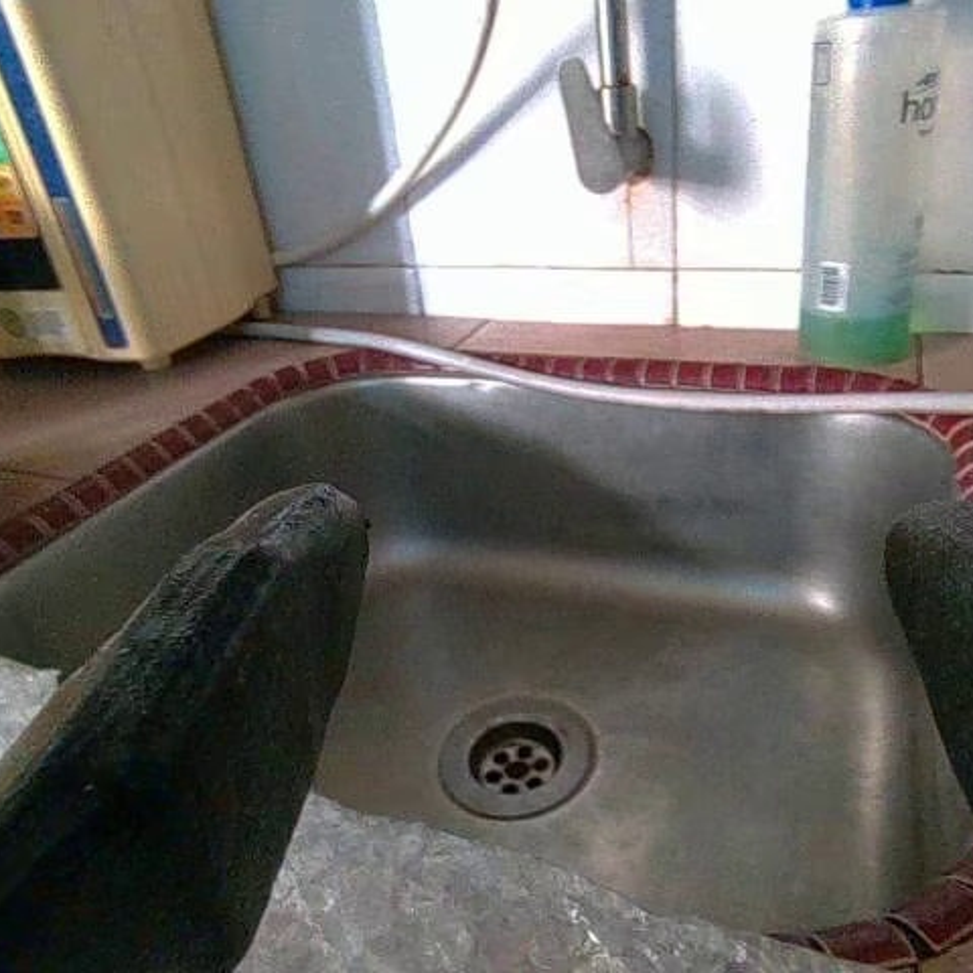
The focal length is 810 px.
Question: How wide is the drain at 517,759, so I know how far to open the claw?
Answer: 85 millimeters

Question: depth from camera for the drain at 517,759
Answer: 448 millimeters

